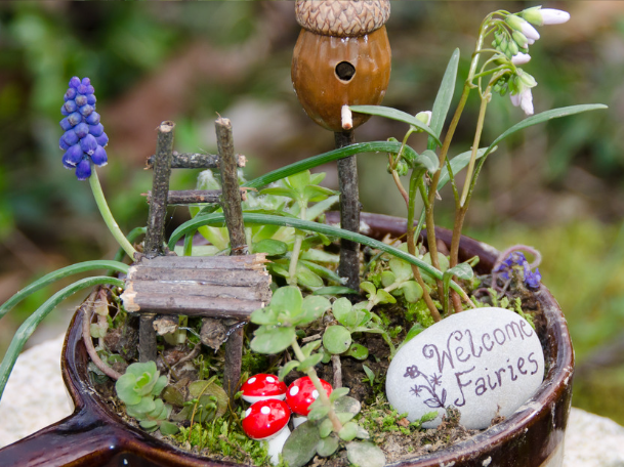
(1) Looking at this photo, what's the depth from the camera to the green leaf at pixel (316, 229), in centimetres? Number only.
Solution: 37.3
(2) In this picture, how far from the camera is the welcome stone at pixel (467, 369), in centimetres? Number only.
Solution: 37.1
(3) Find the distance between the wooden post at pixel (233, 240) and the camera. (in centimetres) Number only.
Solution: 35.7
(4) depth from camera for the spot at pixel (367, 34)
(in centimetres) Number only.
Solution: 36.8
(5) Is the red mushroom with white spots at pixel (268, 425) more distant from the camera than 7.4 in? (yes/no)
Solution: yes
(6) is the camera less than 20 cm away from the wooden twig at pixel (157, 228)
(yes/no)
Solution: no
